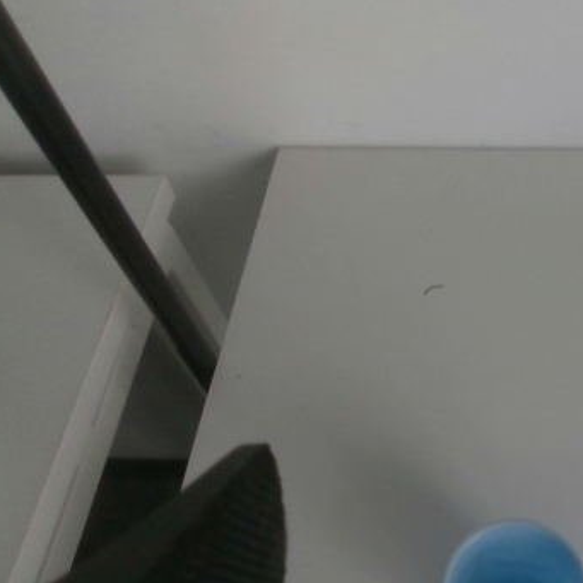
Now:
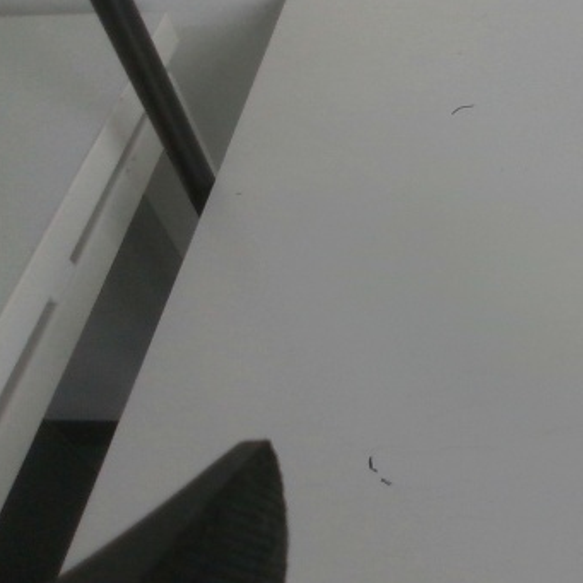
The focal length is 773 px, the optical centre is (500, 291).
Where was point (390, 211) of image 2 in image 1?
[370, 396]
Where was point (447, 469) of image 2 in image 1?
out of view
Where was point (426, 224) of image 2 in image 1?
[401, 411]
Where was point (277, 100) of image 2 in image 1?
[270, 274]
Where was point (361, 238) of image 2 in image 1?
[345, 424]
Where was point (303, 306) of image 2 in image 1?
[296, 495]
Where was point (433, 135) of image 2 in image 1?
[407, 317]
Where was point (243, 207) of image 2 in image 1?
[242, 390]
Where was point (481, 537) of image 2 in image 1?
out of view
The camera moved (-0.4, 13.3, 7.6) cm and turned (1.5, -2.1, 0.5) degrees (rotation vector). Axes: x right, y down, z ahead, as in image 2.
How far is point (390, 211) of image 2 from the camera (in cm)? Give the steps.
Same point in image 1: (370, 396)
Lens distortion: small
Corrected for the turn = (370, 396) rotated by (-1.5, 2.1, -0.5) degrees = (400, 417)
Parallax in y = 417 - 211 = 206 px
Pixels from centre = 417 - 291 = 126 px
Depth = (focal length × move down - pixels from centre × move ahead) / parallax = (773 × 13.3 - 126 × 7.6) / 206 = (10280.9 - 957.6) / 206 = 9323.3 / 206 = 45.3 cm
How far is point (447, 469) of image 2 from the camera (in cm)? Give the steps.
Same point in image 1: out of view, so can't triangulate
Depth by eye ≈ 34.5 cm
